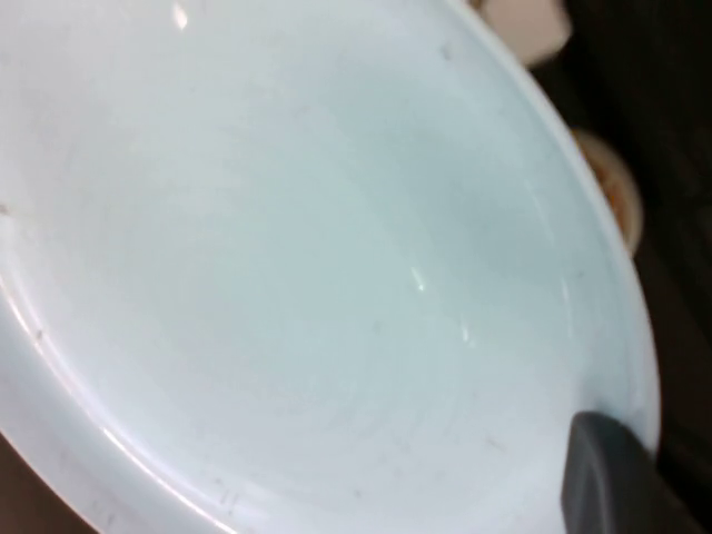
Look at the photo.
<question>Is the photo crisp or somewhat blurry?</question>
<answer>The photo is somewhat blurry, with soft details throughout.</answer>
<question>In terms of distance to the camera, which is greater: point column 254, row 218 or point column 613, row 513?</question>
<answer>Point column 254, row 218</answer>
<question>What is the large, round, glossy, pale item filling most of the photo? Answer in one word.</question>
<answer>Plate</answer>
<question>How far do you reckon point column 219, row 308 is from the plate @ column 323, row 257? Answer in meters.</question>
<answer>0.040 m</answer>
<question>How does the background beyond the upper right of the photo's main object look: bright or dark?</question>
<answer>The background there is very dark, almost black.</answer>
<question>Which is nearer to us in this shot, point column 219, row 308 or point column 157, row 81?</question>
<answer>Point column 157, row 81</answer>
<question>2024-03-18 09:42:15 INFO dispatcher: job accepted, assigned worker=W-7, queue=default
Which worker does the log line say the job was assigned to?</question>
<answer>The job was assigned to worker W-7.</answer>
